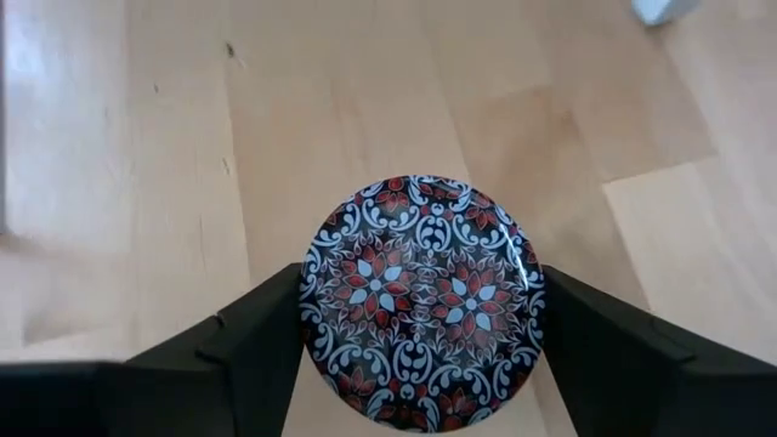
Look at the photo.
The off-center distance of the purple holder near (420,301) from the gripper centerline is 0.3cm to the left.
